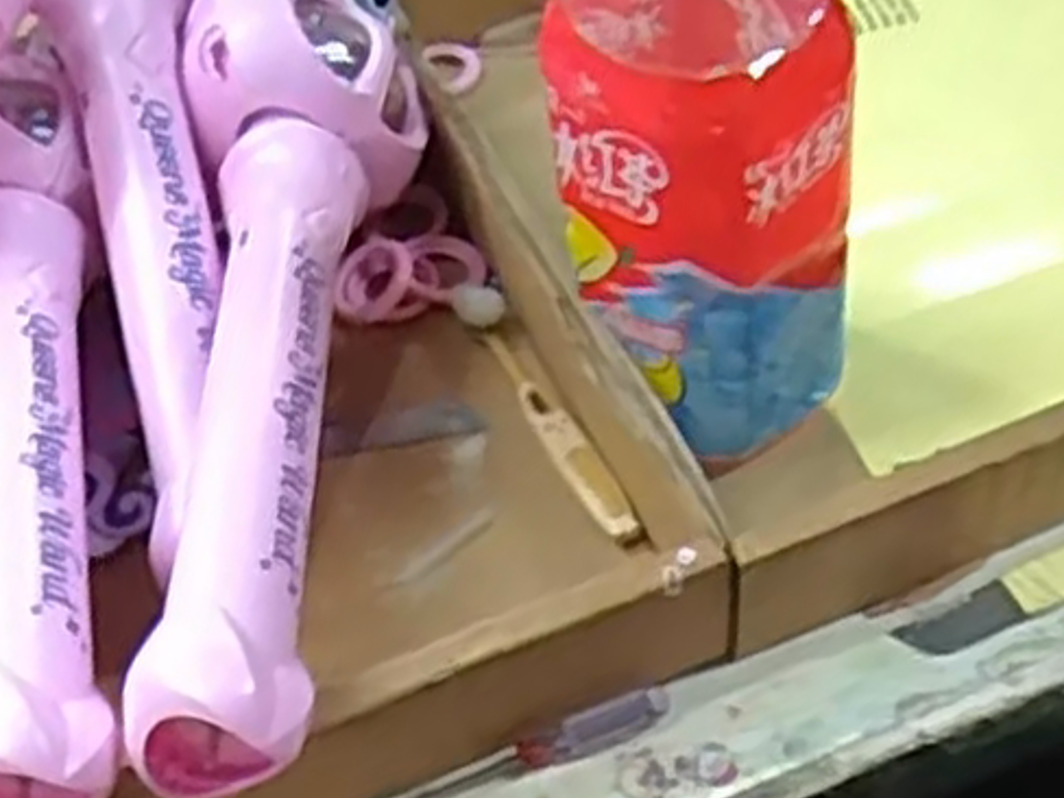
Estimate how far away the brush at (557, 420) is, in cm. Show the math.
Edge pixels: (472, 307), (635, 547)
Actual size across the line of sight ≈ 10.7 cm
Size in the image = √((635 − 472)² + (547 − 307)²) = 290 px
Focal length ≈ 1520 px
Depth = focal length × actual size / size in the image = 1520 × 10.7 / 290 = 56.1 cm
